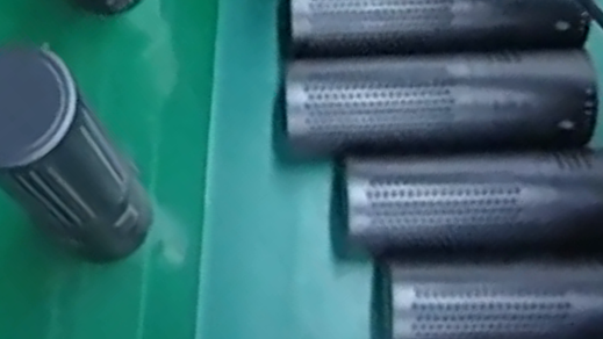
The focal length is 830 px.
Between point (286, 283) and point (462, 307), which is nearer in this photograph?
point (462, 307)

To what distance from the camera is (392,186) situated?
1.390 ft

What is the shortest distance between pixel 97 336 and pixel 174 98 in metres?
0.168

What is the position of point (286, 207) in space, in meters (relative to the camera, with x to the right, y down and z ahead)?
(-0.009, 0.022, 0.475)

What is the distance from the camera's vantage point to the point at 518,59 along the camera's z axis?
0.444 metres

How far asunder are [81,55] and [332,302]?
0.706 ft

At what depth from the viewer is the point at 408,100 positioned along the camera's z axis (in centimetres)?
43.9

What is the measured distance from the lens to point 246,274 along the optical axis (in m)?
0.463

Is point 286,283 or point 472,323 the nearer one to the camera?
point 472,323

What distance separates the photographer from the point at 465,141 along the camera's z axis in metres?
0.438

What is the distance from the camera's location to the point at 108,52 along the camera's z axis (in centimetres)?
51.6

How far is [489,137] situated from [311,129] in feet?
0.305

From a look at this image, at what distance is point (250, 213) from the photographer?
1.558ft

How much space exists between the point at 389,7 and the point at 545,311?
0.178 m

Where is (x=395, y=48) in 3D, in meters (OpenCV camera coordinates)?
(0.051, -0.066, 0.454)

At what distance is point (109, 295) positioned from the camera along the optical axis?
47.5 cm

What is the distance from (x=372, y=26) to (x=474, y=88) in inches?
2.54

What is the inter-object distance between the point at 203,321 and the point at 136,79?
16.4 cm

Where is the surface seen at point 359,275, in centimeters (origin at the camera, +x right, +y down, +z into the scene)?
(3.2, 5.9, 46.1)

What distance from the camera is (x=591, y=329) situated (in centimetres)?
41.2
